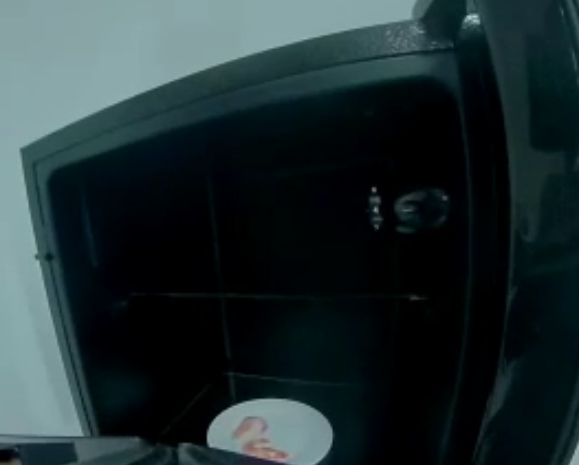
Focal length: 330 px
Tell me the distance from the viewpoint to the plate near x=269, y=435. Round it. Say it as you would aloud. thirty-eight centimetres
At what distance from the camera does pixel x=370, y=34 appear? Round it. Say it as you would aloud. nineteen centimetres
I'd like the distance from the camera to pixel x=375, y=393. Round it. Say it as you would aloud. fifty-three centimetres
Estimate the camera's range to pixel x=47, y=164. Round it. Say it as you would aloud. twenty-five centimetres
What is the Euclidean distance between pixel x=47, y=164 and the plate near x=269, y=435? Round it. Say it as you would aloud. forty centimetres
